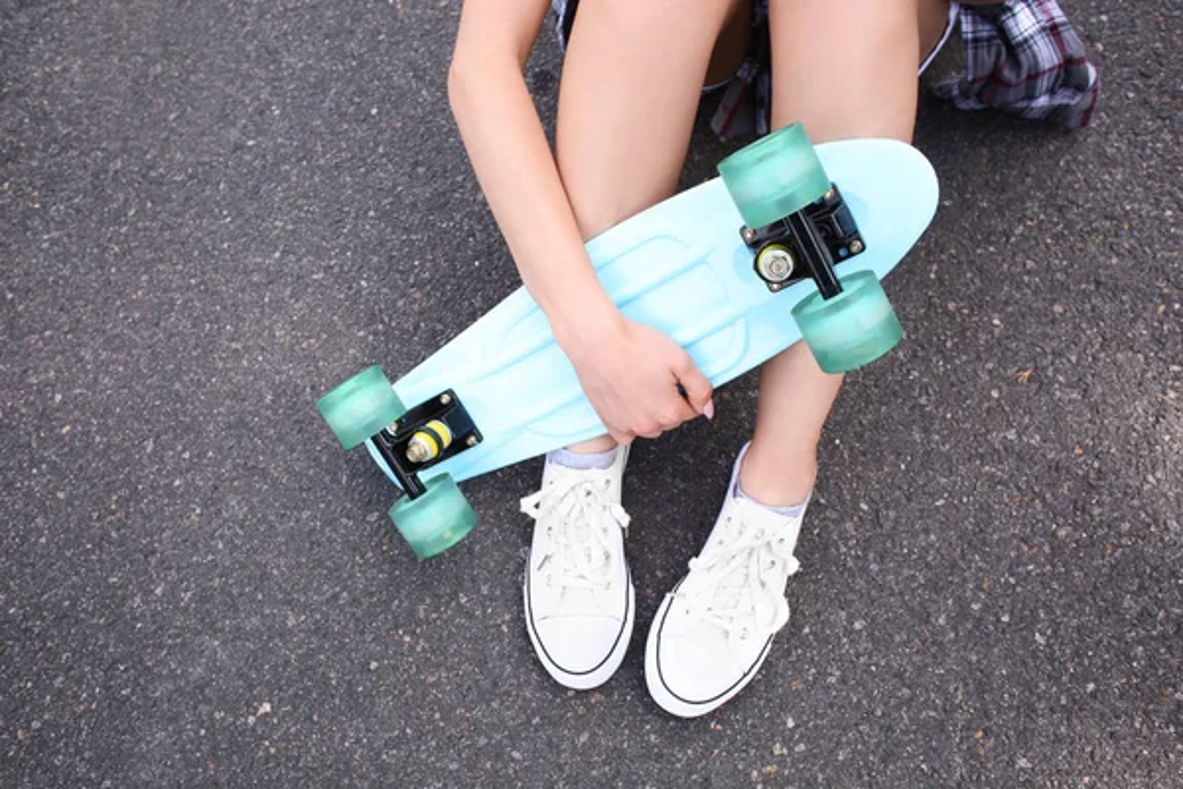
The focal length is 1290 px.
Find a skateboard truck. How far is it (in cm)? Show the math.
Location: (807, 245)
Edge pixels: (754, 267), (854, 223)
Apparent span = √((854 − 754)² + (267 − 223)²) = 109 px
Physical span ≈ 9.3 cm
Depth = focal length × physical span / apparent span = 1290 × 9.3 / 109 = 110.1 cm
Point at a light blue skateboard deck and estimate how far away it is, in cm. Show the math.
Location: (663, 294)
Edge pixels: (371, 452), (931, 168)
Apparent span = √((931 − 371)² + (452 − 168)²) = 628 px
Physical span ≈ 56.2 cm
Depth = focal length × physical span / apparent span = 1290 × 56.2 / 628 = 115.4 cm
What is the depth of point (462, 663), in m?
1.25
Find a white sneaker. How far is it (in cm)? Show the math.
Location: (722, 608)
Edge pixels: (673, 713), (769, 511)
Apparent span = √((769 − 673)² + (713 − 511)²) = 224 px
Physical span ≈ 20.8 cm
Depth = focal length × physical span / apparent span = 1290 × 20.8 / 224 = 119.8 cm
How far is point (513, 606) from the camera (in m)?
1.26
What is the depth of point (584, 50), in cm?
108.9
